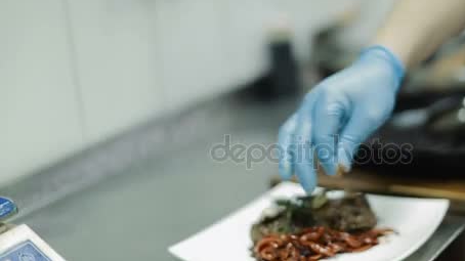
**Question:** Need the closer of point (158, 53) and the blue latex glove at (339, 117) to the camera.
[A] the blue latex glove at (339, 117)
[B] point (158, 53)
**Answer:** A

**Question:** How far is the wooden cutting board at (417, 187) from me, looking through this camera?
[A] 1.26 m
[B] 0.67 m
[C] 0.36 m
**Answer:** A

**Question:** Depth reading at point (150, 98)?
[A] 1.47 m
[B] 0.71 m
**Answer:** A

